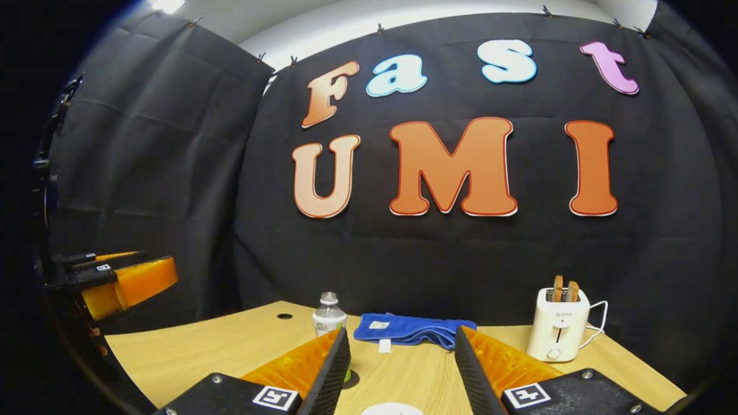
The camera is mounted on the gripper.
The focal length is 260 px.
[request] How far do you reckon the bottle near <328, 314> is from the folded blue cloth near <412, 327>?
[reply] I'd say 31.2cm.
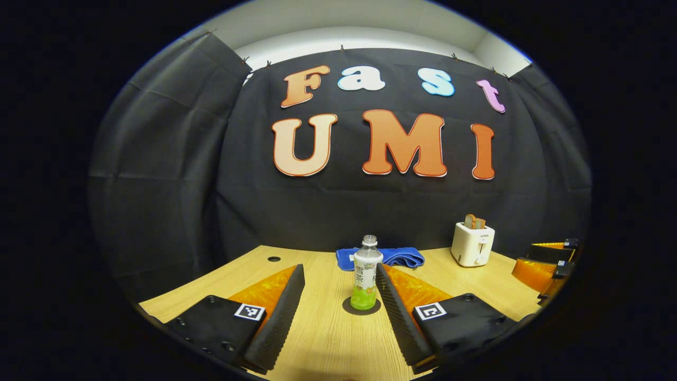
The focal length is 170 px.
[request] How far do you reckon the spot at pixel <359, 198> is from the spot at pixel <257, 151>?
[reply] I'd say 46.4cm.
